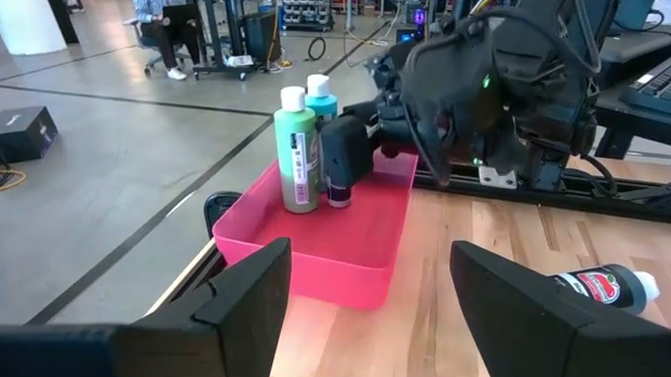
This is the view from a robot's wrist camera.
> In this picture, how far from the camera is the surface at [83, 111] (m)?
3.100 m
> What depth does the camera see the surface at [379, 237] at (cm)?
43.6 cm
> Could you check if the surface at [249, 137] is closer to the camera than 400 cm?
yes
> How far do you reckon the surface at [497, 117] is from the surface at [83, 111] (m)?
3.723 m
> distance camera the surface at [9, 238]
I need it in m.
1.728 m
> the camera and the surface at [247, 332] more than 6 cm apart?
yes
